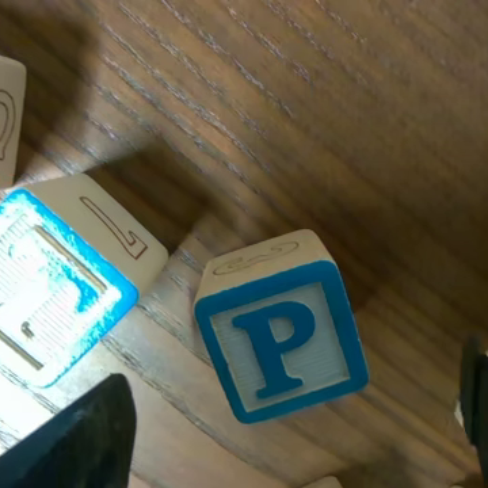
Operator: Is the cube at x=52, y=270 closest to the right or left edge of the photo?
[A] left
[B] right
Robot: [A]
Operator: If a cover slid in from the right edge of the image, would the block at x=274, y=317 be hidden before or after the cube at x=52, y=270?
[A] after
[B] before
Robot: [B]
